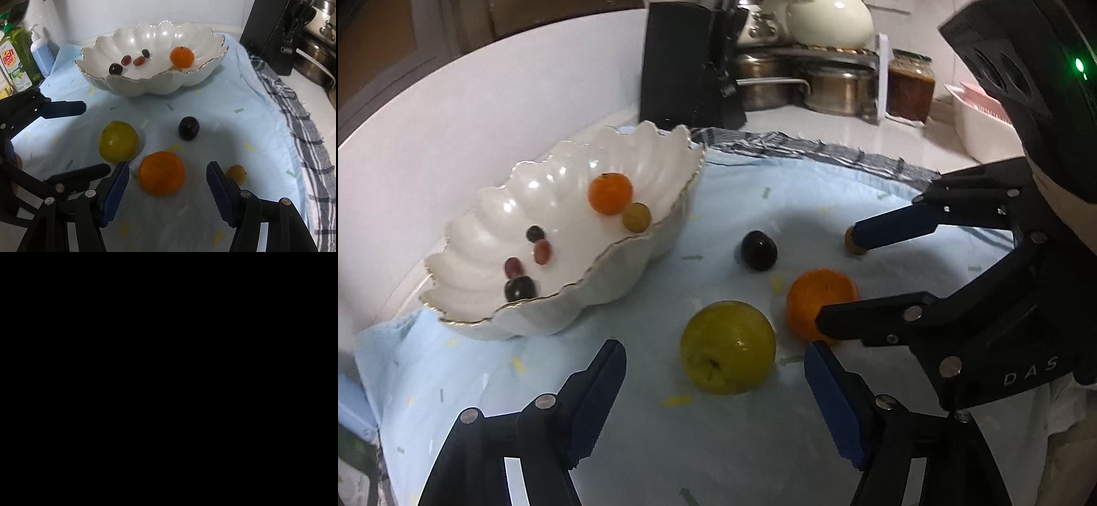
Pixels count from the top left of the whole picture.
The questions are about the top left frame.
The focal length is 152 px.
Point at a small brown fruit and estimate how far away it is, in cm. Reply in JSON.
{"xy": [237, 173], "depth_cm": 13.6}
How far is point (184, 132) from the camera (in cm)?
17.8
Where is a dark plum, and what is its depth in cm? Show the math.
Location: (189, 128)
Endpoints: (183, 140), (193, 116)
Size in pixels = √((193 - 183)² + (140 - 116)²) = 26 px
True size ≈ 3.0 cm
Depth = focal length · true size / size in pixels = 152 · 3.0 / 26 = 17.5 cm
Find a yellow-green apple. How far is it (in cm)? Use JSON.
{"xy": [119, 140], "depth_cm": 14.7}
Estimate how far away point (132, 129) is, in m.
0.161
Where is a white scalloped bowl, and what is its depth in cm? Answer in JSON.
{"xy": [214, 42], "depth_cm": 26.1}
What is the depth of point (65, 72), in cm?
34.2
